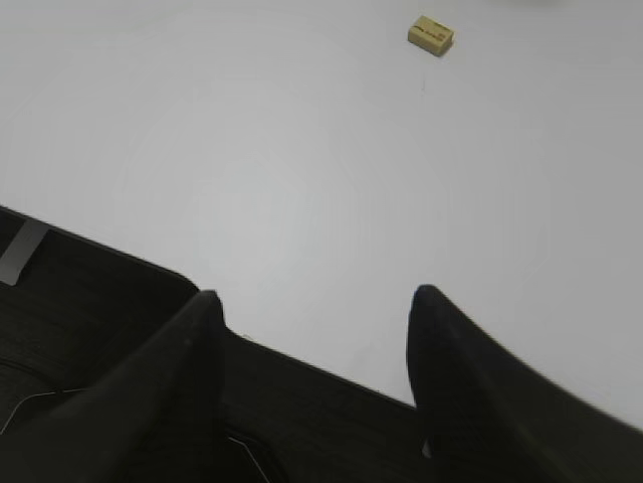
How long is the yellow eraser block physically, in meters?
The estimated length of the yellow eraser block is 0.033 meters.

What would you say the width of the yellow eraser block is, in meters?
The true width of the yellow eraser block is 0.023 meters.

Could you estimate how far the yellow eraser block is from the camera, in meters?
In camera coordinates, the yellow eraser block has a depth of 0.398 meters.

